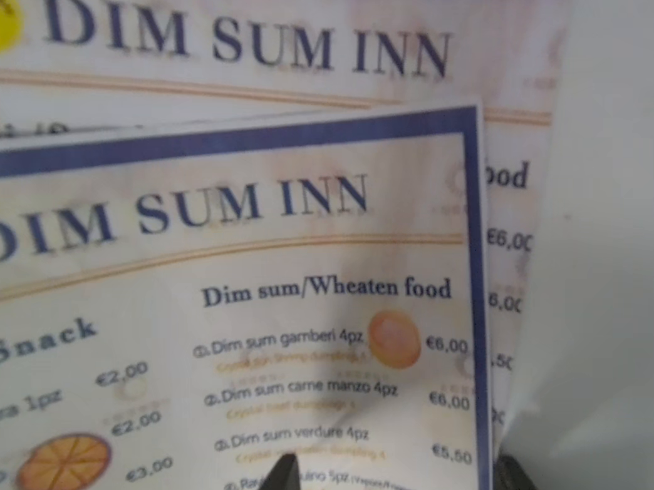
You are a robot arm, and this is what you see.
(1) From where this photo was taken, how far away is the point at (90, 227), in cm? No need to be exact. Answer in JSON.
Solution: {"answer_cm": 9}
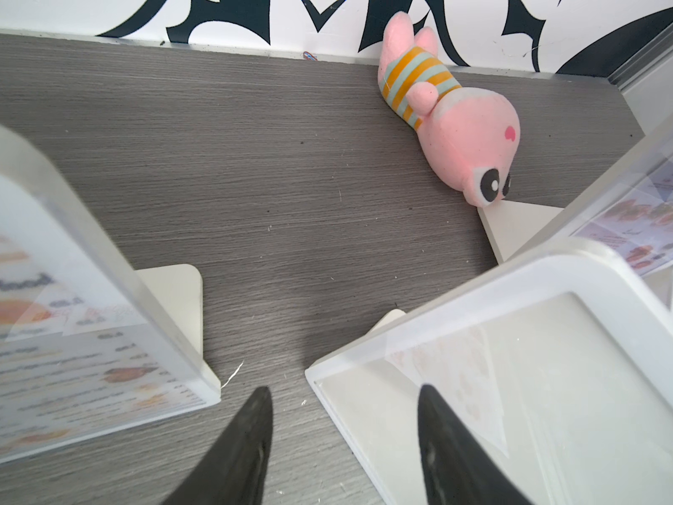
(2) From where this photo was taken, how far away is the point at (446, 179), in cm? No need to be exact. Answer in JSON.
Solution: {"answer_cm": 31}
